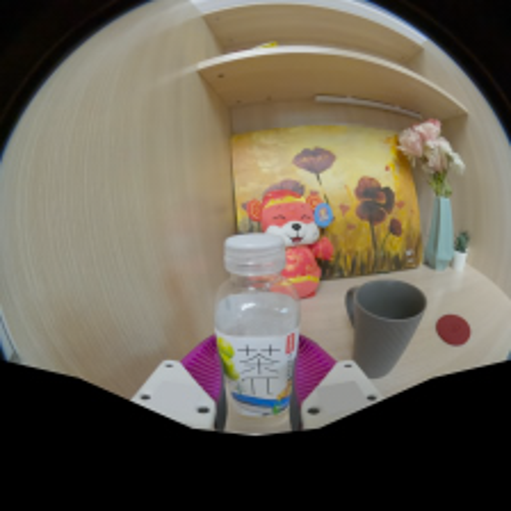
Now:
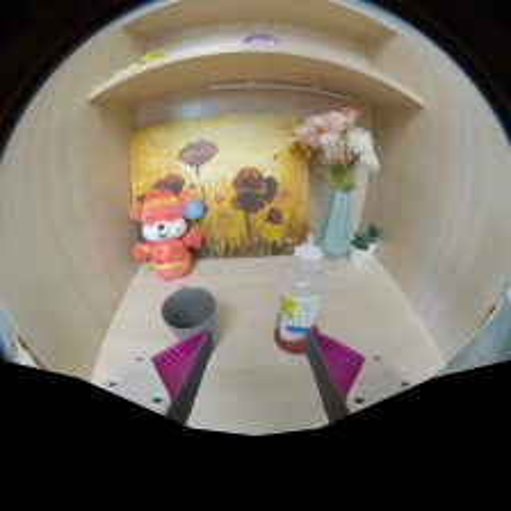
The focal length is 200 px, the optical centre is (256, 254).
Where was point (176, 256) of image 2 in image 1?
[309, 268]
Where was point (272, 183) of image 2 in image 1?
[389, 193]
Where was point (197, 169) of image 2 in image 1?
[317, 176]
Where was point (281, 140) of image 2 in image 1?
[388, 152]
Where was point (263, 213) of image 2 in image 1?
[385, 224]
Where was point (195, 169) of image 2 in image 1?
[315, 176]
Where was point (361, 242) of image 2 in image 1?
[463, 247]
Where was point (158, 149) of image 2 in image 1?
[269, 153]
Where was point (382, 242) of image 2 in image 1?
[471, 248]
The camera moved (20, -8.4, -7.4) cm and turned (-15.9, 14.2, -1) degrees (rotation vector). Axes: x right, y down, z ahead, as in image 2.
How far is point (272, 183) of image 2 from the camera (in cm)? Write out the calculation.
Match in image 1: (389, 193)
Lens distortion: too large to triangulate
Depth ≈ 49.8 cm
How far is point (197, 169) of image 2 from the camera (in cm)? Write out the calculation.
Match in image 1: (317, 176)
Lens distortion: too large to triangulate
Depth ≈ 46.9 cm
